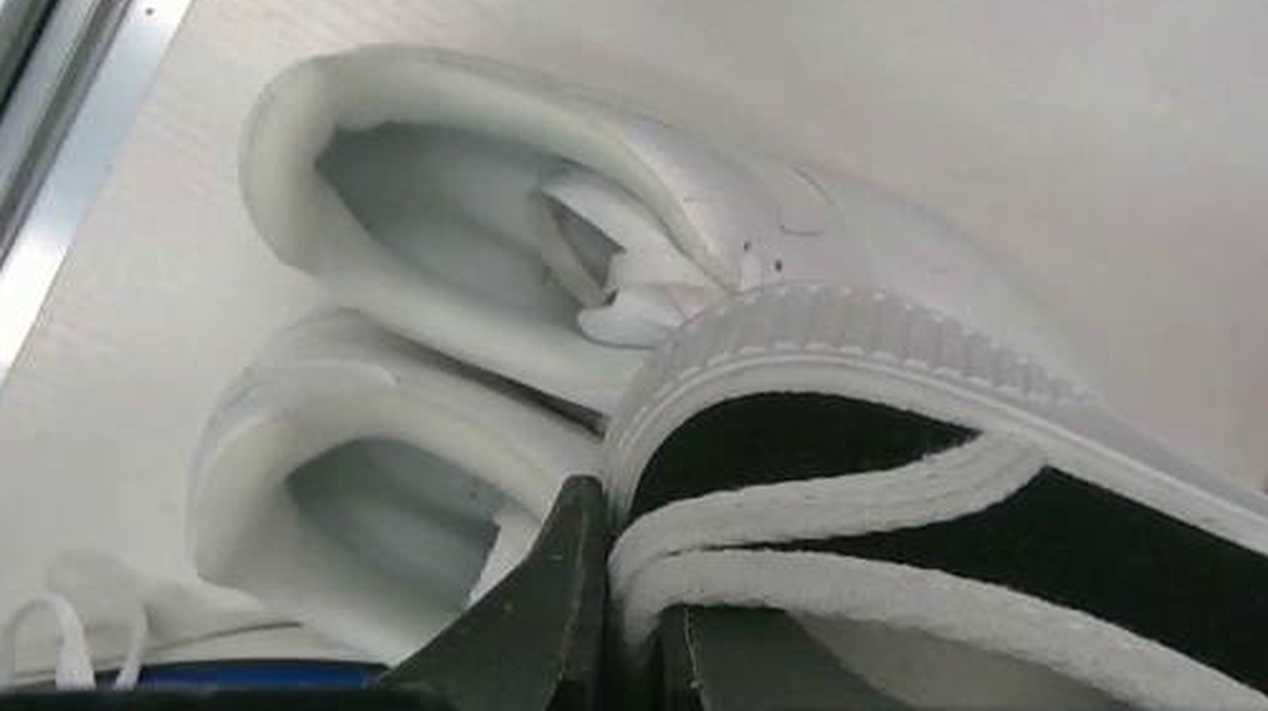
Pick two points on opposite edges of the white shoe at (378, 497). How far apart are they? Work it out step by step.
Physical size ~ 7.3 cm
Edge pixels: (317, 629), (443, 359)
Size in the image = sqrt((443 - 317)**2 + (629 - 359)**2) = 298 px
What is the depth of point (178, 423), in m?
0.310
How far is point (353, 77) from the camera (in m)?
0.207
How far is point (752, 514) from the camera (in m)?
0.103
